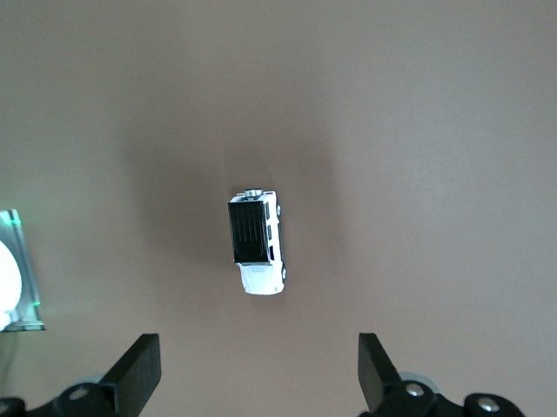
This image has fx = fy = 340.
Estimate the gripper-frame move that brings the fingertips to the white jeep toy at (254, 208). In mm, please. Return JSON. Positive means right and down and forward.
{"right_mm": -19, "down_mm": -48, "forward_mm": 208}

